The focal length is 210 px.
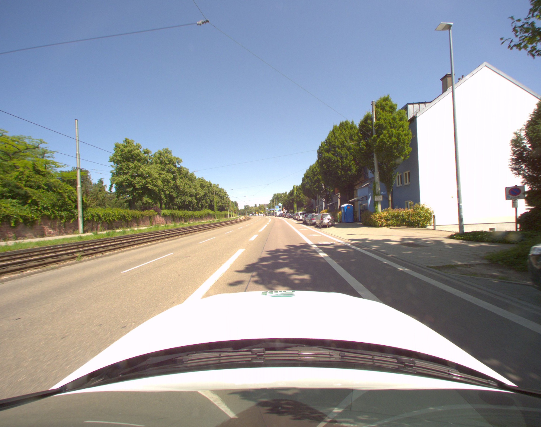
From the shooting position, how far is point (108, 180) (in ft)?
137

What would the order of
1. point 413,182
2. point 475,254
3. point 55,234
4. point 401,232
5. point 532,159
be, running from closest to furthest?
point 475,254
point 532,159
point 401,232
point 413,182
point 55,234

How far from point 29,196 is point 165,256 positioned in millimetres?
18072

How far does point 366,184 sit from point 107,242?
77.2 ft

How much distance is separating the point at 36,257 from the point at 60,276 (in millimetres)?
6467

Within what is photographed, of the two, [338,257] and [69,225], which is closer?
[338,257]

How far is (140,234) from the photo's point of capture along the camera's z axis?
21562 millimetres

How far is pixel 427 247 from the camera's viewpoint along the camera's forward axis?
8059 mm

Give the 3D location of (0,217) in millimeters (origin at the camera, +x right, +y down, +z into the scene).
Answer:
(-19629, 298, 15607)

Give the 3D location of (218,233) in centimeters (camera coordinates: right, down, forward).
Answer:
(-448, 175, 1816)

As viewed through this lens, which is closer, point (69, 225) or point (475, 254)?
point (475, 254)

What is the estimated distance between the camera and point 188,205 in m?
62.9

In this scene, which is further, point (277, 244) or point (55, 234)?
point (55, 234)

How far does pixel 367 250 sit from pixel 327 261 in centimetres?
284

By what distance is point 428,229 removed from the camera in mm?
15516

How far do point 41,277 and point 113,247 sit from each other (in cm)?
777

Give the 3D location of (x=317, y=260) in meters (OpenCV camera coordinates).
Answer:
(1.52, 1.49, 6.55)

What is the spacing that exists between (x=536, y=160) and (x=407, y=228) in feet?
28.7

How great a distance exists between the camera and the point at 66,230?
20861 mm

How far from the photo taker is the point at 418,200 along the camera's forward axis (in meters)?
17.5

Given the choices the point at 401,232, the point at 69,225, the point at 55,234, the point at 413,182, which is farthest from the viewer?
the point at 69,225

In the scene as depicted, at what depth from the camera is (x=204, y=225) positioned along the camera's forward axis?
33.2 meters

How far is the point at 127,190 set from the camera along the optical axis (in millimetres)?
36246
